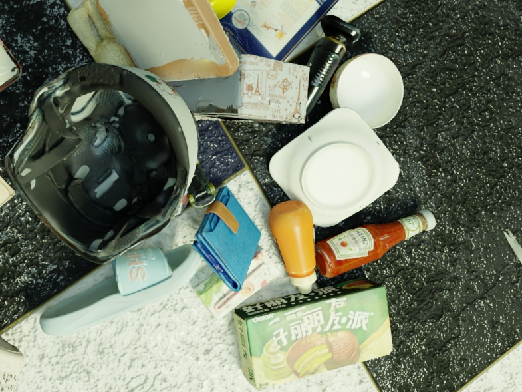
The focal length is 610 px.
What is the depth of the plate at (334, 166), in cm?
92.4
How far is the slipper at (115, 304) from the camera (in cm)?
85.7
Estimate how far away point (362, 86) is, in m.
0.910
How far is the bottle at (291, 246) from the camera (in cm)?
94.3
